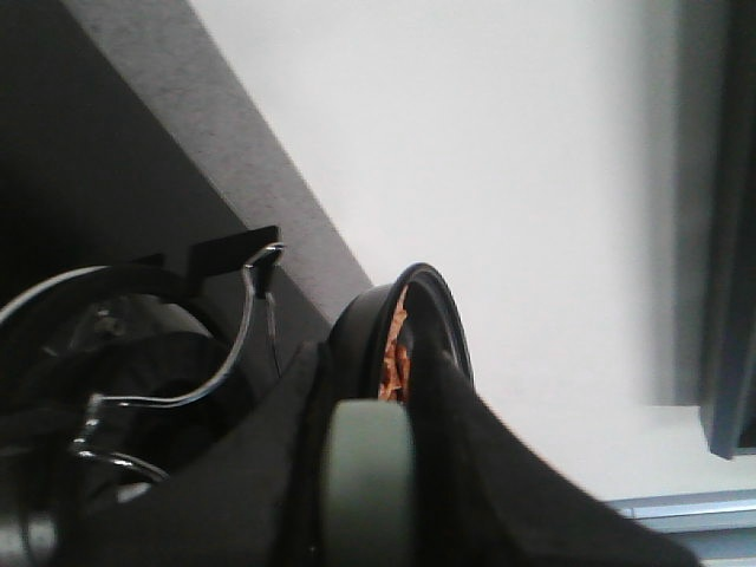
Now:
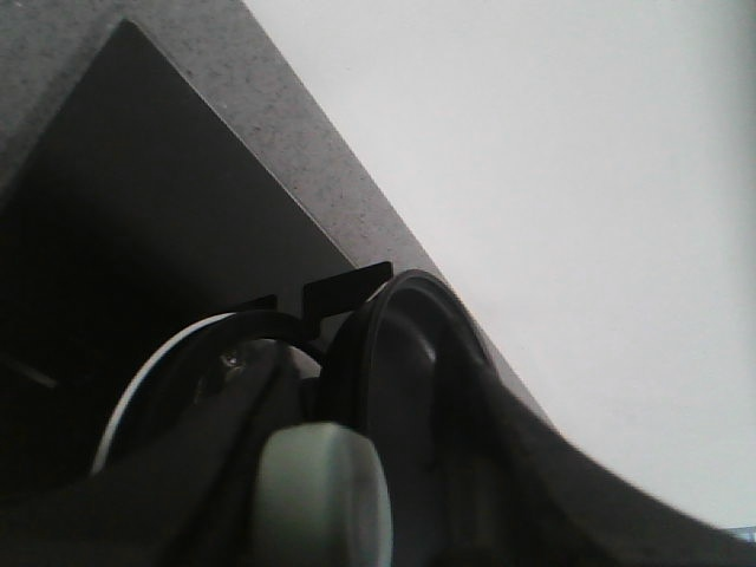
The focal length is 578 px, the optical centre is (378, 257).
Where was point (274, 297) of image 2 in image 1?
[162, 255]
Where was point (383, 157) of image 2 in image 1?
[296, 131]
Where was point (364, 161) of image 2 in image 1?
[278, 133]
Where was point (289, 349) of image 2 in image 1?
[171, 306]
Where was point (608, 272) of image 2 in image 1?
[502, 261]
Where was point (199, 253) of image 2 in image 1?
[86, 205]
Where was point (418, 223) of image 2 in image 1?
[329, 199]
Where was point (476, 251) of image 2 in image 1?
[383, 230]
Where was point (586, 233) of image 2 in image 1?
[483, 223]
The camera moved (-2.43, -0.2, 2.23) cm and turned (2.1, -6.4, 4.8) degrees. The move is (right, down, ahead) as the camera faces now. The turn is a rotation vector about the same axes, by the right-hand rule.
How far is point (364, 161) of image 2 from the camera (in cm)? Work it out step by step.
Match in image 1: (278, 133)
Lens distortion: small
Corrected for the turn = (278, 133) rotated by (-2.1, 6.4, -4.8) degrees = (335, 162)
Disparity in x = 335 − 364 = -29 px
Pixels from centre = 335 − 378 = -43 px
Depth = (focal length × move right − pixels from centre × move ahead) / disparity = (578 × (-2.43) − (-43) × 2.23) / (-29) = (-1404.54 − (-95.89)) / (-29) = -1308.65 / (-29) = 45.1 cm
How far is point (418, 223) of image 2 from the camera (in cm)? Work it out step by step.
Match in image 1: (329, 199)
Lens distortion: small
Corrected for the turn = (329, 199) rotated by (-2.1, 6.4, -4.8) degrees = (390, 222)
Disparity in x = 390 − 418 = -28 px
Pixels from centre = 390 − 378 = 12 px
Depth = (focal length × move right − pixels from centre × move ahead) / disparity = (578 × (-2.43) − 12 × 2.23) / (-28) = (-1404.54 − 26.76) / (-28) = -1431.3 / (-28) = 51.1 cm
